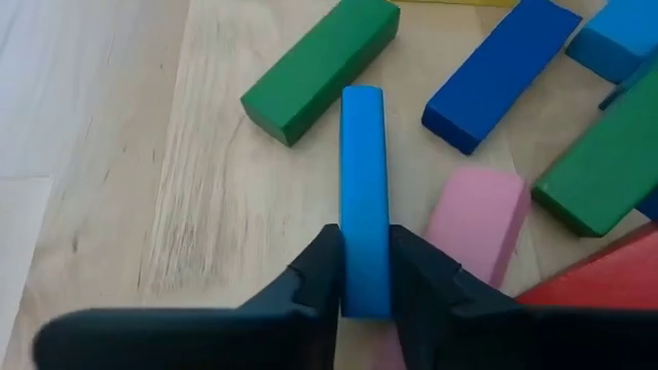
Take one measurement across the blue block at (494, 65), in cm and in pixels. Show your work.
Real size ≈ 2.4 cm
Endpoints: (476, 49), (523, 89)
Size in pixels = √((523 - 476)² + (89 - 49)²) = 62 px
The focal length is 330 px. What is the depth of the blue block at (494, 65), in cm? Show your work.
Distance = focal length · real size / size in pixels = 330 · 2.4 / 62 = 12.8 cm
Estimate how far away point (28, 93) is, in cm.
15.5
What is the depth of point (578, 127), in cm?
12.8
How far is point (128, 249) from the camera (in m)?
0.13
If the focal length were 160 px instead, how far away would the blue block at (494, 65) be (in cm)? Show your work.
Distance = focal length · real size / size in pixels = 160 · 2.4 / 62 = 6.2 cm
